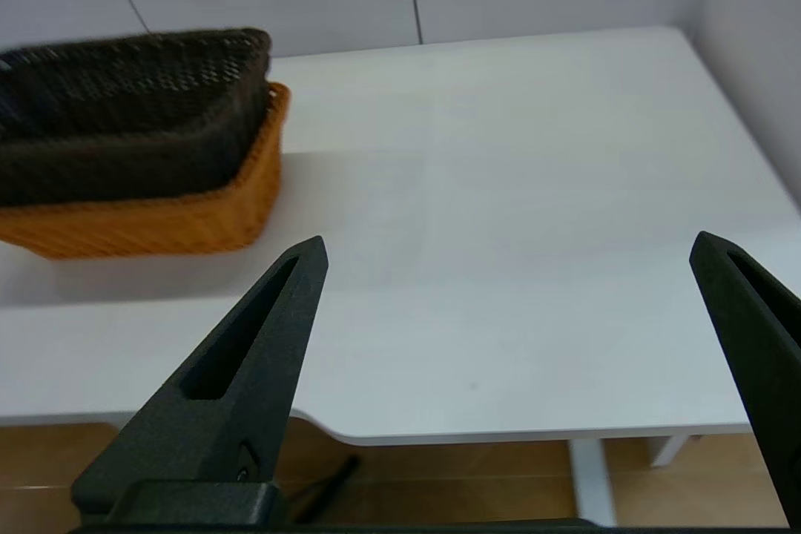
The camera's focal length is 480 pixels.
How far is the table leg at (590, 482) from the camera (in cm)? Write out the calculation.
Actual size ≈ 6.6 cm
Opposite edges: (574, 485), (610, 480)
Size in the image = sqrt((610 - 574)^2 + (485 - 480)^2) = 36 px
Depth = focal length * actual size / size in the image = 480 * 6.6 / 36 = 88.0 cm
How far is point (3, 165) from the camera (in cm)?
36.7
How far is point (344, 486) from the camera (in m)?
0.910
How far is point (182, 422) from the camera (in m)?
0.072
